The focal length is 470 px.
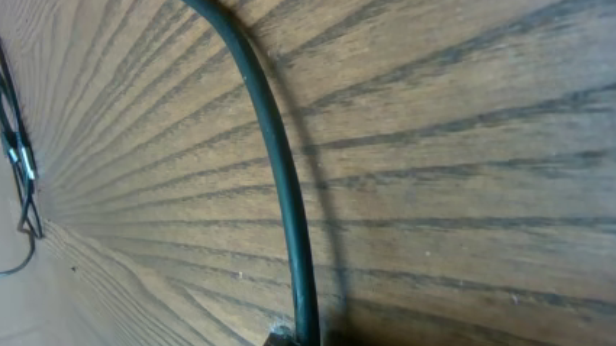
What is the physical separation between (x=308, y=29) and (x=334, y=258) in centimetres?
4.3

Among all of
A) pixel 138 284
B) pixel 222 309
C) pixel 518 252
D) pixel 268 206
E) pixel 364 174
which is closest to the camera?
pixel 518 252

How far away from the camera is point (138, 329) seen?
0.23 metres

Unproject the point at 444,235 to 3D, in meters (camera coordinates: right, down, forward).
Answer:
(0.020, 0.009, 0.068)

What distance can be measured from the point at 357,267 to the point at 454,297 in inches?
0.83

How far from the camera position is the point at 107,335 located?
301 mm

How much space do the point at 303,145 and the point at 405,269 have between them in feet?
0.10

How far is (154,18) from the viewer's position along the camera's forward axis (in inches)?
5.40

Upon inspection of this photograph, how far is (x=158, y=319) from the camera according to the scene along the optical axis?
19.7cm

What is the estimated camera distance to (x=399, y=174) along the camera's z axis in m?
0.07

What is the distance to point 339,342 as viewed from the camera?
8.5cm

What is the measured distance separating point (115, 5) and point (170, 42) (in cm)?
4.6

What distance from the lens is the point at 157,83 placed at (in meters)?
0.14

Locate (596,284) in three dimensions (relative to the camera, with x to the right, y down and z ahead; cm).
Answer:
(3.3, 1.3, 5.2)

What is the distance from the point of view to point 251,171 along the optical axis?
109 mm

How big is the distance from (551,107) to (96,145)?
8.29 inches

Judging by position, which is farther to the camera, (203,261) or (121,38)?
(121,38)

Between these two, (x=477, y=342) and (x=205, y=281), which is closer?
(x=477, y=342)

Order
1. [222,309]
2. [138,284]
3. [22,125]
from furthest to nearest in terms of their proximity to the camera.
[22,125]
[138,284]
[222,309]

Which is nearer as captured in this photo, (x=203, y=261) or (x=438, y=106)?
(x=438, y=106)

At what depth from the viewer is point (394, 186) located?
7.4 centimetres

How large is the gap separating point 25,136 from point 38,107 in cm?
10.4

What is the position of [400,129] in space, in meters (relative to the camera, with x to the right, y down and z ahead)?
(0.014, -0.007, 0.071)
